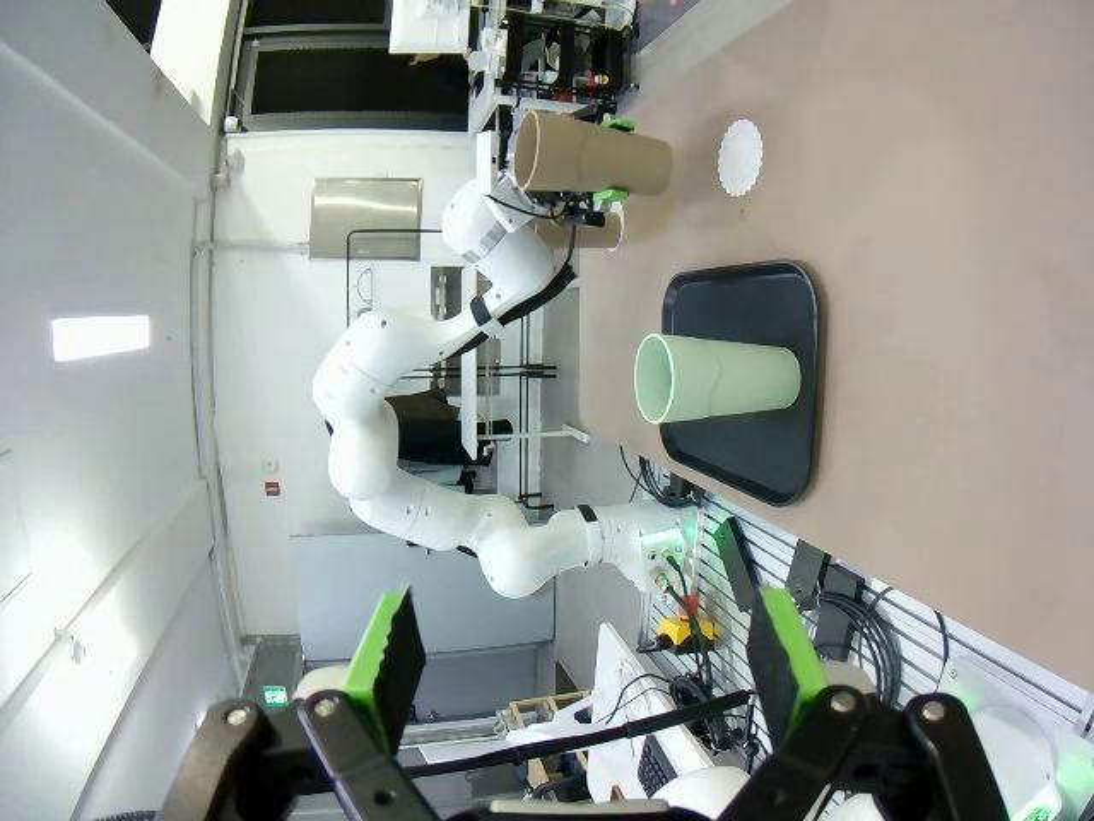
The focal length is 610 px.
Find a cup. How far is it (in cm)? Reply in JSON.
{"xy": [689, 377], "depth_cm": 55.0}
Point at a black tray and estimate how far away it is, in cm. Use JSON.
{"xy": [761, 303], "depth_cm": 66.1}
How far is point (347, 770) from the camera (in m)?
0.072
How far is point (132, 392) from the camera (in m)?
2.810
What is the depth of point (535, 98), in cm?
293.8
